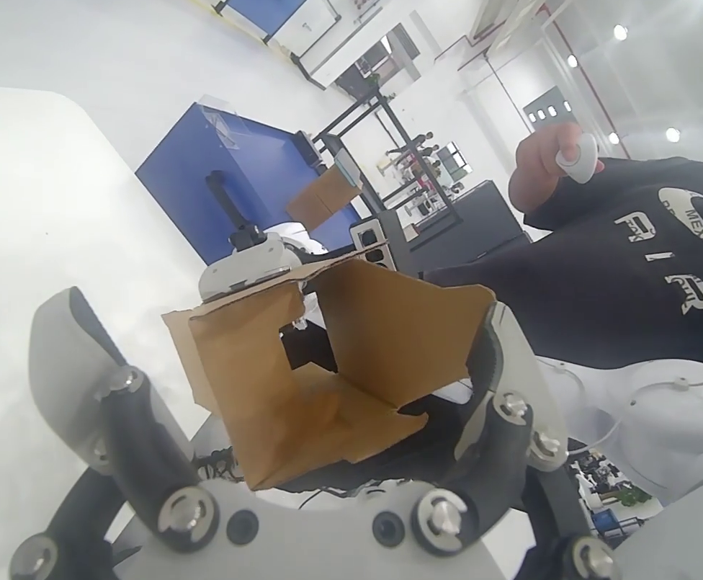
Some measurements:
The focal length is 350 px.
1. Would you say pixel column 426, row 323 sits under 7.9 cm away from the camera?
No
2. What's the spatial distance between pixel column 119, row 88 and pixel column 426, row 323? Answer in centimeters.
237.7 cm
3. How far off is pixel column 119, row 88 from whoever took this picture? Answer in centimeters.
175.6 cm
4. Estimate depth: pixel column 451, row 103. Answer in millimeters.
7091 mm
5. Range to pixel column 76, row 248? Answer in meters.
0.443 m
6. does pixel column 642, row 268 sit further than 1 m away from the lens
No
